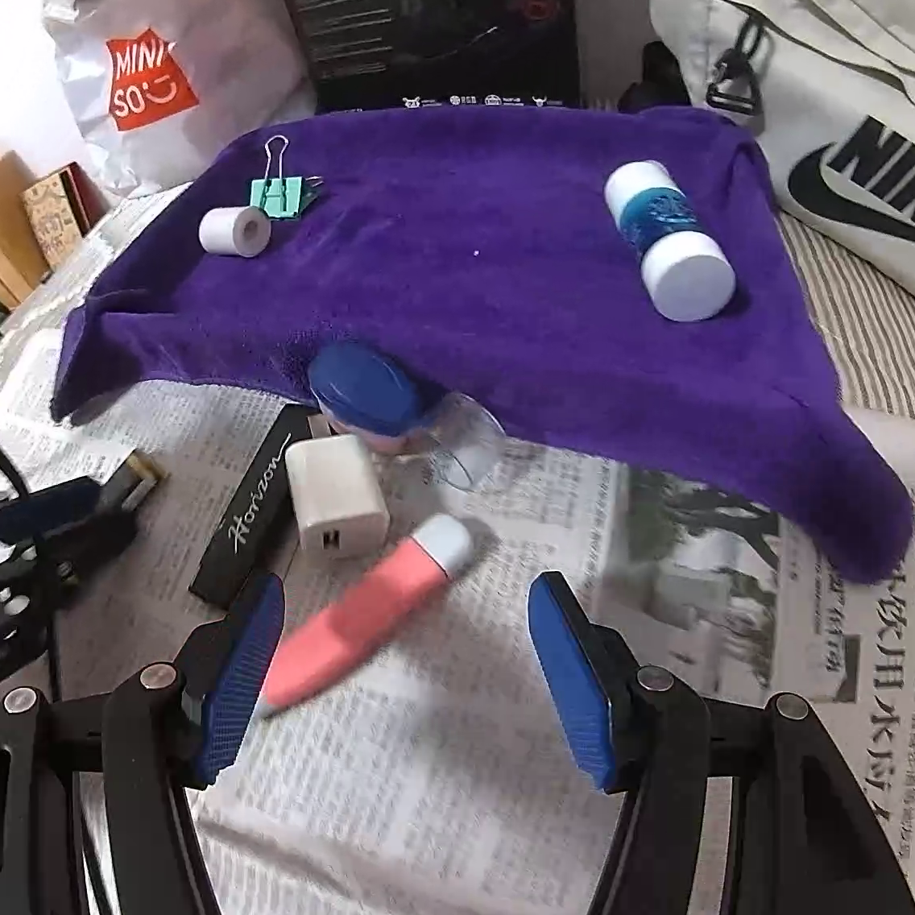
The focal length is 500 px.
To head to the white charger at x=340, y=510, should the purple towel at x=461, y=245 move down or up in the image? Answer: Down
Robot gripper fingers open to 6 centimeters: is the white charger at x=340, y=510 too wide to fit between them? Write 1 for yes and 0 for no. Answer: 0
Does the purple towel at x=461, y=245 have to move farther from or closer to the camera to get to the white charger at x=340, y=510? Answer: Closer
